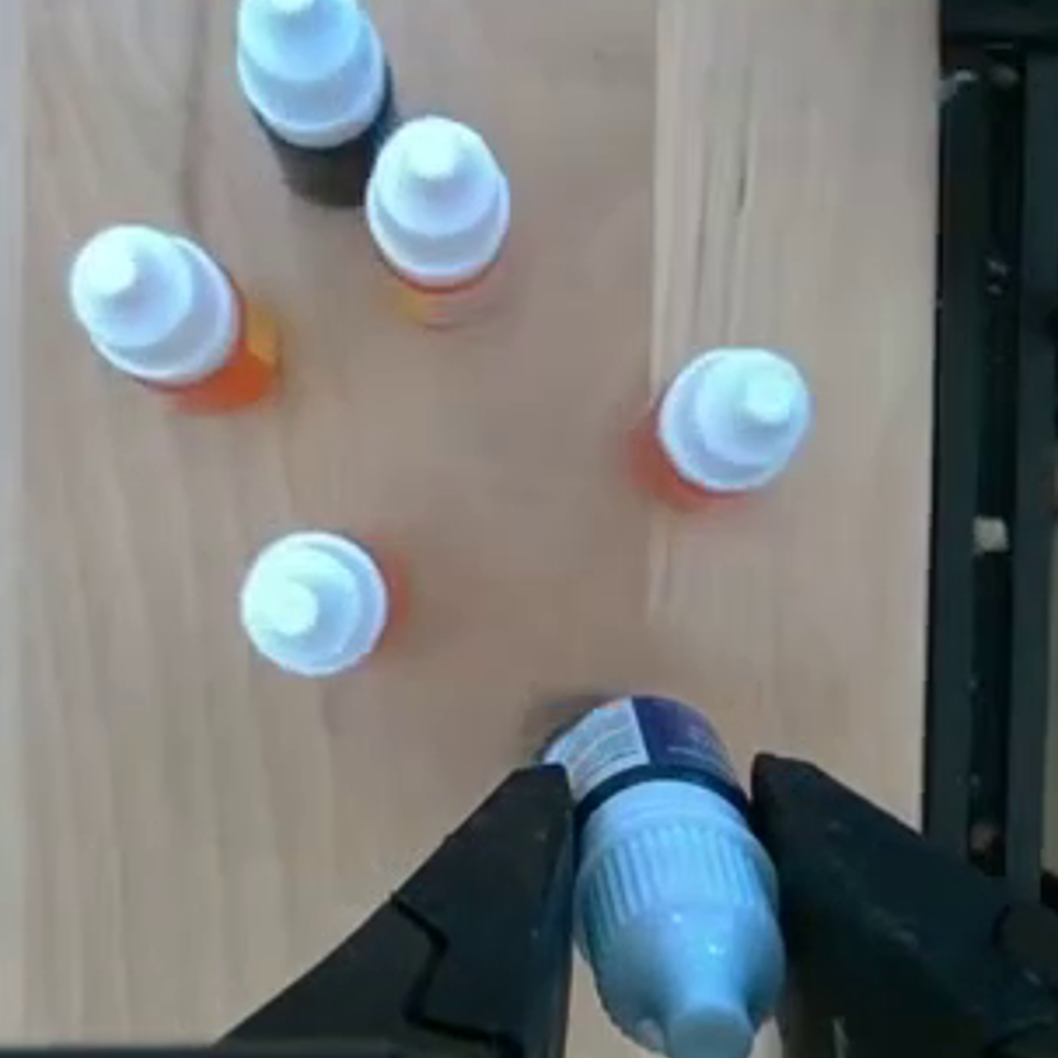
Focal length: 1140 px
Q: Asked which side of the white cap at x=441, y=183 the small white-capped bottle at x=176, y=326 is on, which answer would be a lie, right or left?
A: right
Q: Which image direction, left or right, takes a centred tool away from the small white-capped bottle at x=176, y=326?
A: right
